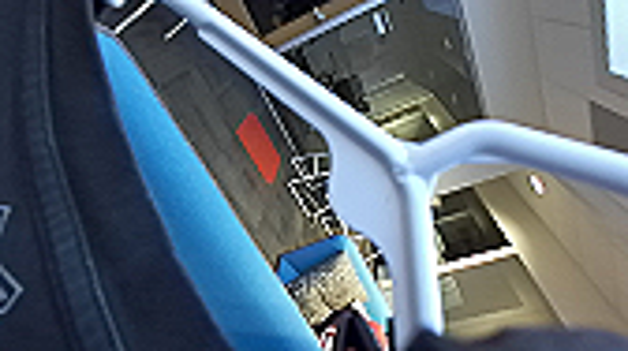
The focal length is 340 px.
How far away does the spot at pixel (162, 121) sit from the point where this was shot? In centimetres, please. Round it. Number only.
70
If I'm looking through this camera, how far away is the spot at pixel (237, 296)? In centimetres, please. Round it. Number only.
77
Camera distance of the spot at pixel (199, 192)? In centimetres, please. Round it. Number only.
75
